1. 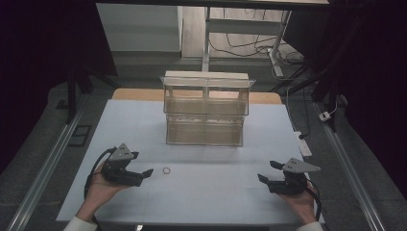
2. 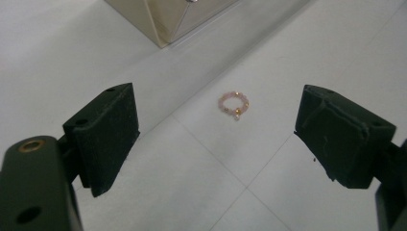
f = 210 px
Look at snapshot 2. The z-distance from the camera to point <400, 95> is 0.21m.
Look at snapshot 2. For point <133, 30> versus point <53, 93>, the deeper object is point <133, 30>.
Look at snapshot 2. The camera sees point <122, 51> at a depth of 0.23m.
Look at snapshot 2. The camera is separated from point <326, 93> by 0.09m.
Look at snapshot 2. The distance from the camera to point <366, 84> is 0.22m.
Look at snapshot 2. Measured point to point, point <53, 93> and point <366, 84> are 0.32m apart.
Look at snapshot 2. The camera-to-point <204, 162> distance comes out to 0.17m.
